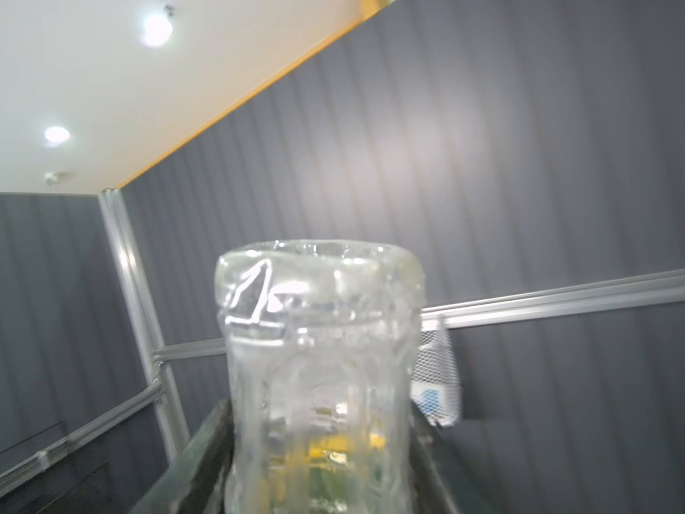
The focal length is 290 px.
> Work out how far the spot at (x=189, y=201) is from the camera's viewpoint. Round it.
about 69 centimeters
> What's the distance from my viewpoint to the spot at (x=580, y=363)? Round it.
about 45 centimeters
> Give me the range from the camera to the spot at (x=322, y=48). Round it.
about 51 centimeters
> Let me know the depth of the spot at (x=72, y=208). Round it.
about 70 centimeters
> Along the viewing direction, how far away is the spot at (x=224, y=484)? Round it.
about 8 centimeters
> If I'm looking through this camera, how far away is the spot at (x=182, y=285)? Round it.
about 75 centimeters
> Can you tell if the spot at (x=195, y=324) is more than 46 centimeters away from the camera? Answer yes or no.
yes
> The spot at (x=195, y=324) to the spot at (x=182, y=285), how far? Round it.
about 11 centimeters
